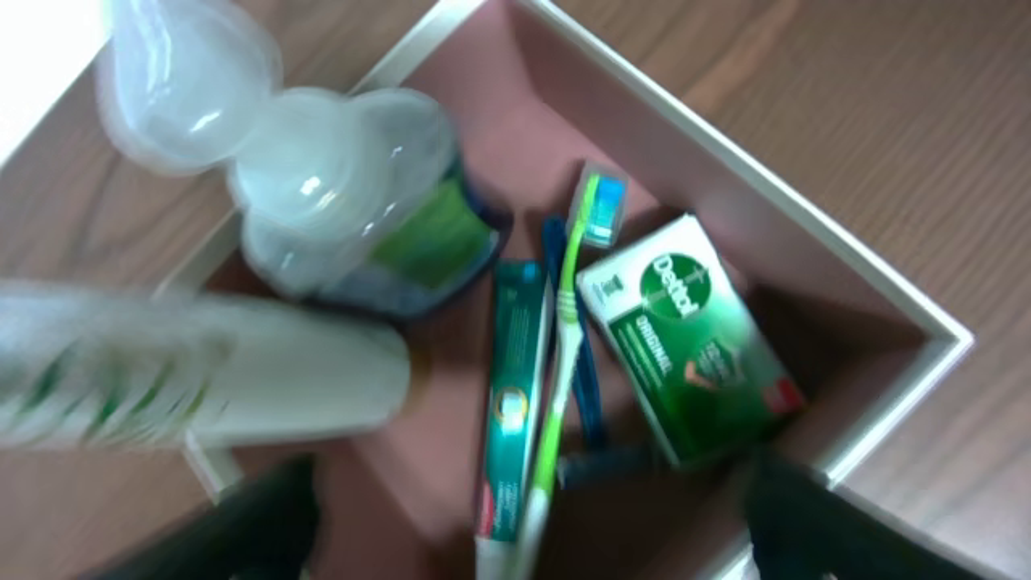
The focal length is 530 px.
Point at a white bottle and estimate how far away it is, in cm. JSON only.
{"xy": [374, 234], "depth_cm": 16.0}
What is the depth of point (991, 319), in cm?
20.8
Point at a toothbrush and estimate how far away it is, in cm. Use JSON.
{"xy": [600, 198], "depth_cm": 23.0}
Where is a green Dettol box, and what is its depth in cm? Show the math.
Location: (717, 392)
Endpoints: (635, 244), (744, 443)
Size in the image = √((744 − 635)² + (443 − 244)²) = 227 px
Actual size ≈ 8.7 cm
Depth = focal length × actual size / size in the image = 530 × 8.7 / 227 = 20.3 cm
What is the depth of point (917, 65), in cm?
23.2
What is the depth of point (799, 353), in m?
0.218
